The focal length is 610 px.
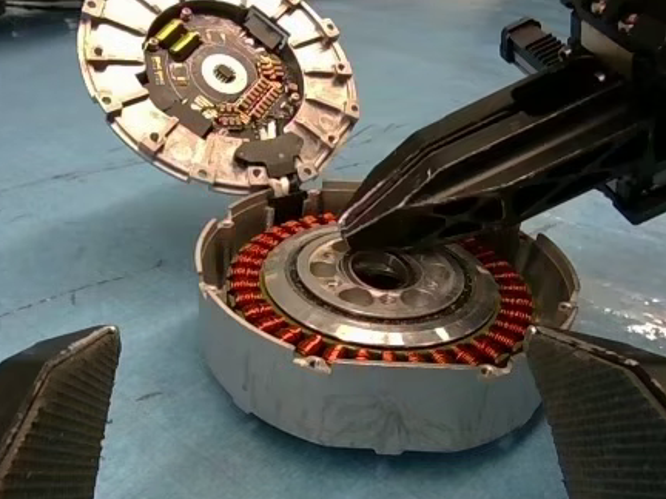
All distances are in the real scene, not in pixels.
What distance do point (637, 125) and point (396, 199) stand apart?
5.5 centimetres

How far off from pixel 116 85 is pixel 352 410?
0.114 m

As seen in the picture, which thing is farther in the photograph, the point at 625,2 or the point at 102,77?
the point at 102,77

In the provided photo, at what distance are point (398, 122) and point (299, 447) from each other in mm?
244

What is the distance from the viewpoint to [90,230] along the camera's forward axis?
21.2 cm

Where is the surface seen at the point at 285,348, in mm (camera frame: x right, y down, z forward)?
(-9, 20, 120)

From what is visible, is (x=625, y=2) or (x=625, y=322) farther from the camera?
(x=625, y=322)

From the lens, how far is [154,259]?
199 millimetres

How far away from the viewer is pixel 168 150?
168mm

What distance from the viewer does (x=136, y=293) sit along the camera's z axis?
180 millimetres

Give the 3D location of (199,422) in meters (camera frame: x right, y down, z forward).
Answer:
(-0.031, 0.041, 0.137)

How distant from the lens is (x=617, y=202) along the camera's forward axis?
0.550ft

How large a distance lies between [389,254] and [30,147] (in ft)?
0.655

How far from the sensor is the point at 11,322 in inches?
6.37

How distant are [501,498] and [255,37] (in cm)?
15.6

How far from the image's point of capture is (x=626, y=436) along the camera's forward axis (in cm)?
7.8

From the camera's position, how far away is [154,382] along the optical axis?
5.79 inches

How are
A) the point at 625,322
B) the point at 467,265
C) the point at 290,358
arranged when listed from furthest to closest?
the point at 625,322 → the point at 467,265 → the point at 290,358

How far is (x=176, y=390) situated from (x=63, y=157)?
0.165 meters

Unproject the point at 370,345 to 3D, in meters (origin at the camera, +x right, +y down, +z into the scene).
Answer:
(0.008, 0.021, 0.132)

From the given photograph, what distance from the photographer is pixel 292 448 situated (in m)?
0.133

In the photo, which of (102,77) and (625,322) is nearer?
(102,77)

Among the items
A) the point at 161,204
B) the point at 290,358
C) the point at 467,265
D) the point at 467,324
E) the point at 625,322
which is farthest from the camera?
the point at 161,204
